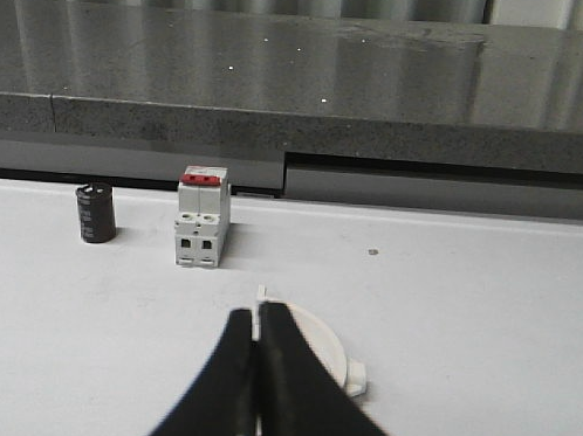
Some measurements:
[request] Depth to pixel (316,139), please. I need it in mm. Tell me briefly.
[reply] The distance between the lens and pixel (316,139) is 562 mm.
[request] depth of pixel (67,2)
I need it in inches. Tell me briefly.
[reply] Pixel (67,2) lies at roughly 42.8 in from the camera.
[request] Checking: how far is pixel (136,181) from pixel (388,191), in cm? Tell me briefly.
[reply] Pixel (136,181) and pixel (388,191) sit about 26.7 cm from each other.
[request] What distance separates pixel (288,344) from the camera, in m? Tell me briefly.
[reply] The z-distance from the camera to pixel (288,344) is 0.097 m.
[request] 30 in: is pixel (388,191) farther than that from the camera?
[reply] Nope
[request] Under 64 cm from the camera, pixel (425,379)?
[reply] Yep
